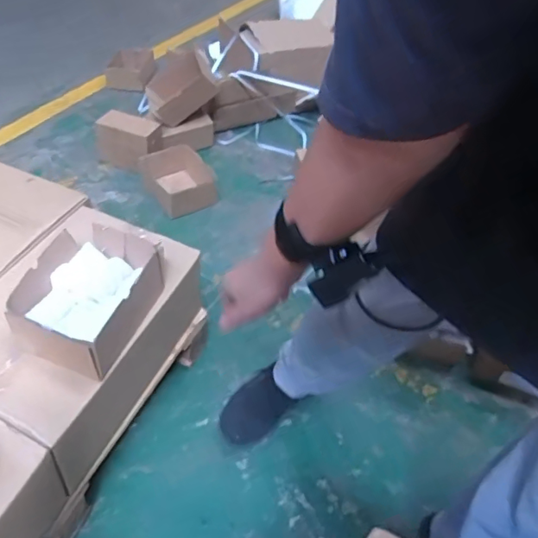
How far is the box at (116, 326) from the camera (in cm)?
80.6
